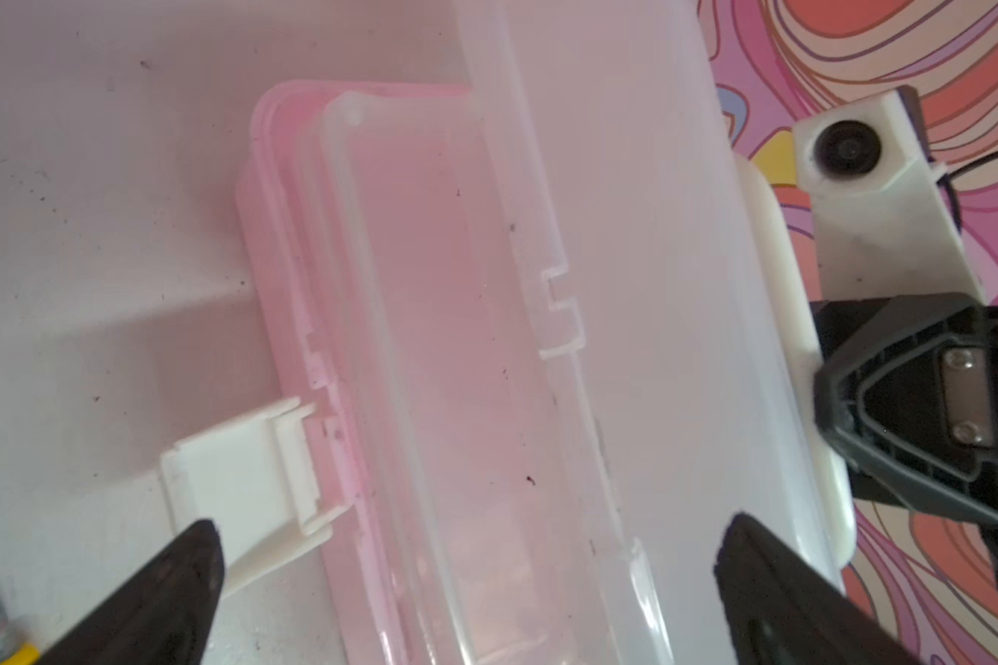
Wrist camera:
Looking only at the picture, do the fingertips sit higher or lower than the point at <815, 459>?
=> Lower.
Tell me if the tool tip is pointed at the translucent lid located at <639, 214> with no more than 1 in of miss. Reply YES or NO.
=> NO.
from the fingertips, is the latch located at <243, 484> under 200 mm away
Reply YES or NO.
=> YES.
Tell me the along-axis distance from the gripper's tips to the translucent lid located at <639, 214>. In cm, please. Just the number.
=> 6.3
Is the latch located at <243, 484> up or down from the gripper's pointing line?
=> down
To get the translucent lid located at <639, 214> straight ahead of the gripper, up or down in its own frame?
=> up
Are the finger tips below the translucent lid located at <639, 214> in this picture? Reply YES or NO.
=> YES.
